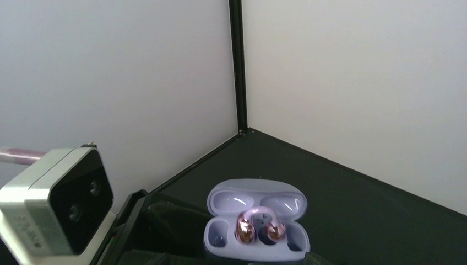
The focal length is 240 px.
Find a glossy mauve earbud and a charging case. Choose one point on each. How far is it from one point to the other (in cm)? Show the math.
Glossy mauve earbud: at (245, 234), depth ≈ 13.8 cm
Charging case: at (239, 194), depth ≈ 15.1 cm
Offset across the image ≈ 2.0 cm
Depth offset = 15.1 - 13.8 = 1.3 cm
Total distance = sqrt(offset across the image^2 + depth offset^2) = sqrt(2.0^2 + 1.3^2) = 2.4 cm
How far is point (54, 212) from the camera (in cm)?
10.1
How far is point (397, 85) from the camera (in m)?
0.54
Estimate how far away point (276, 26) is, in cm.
69.3
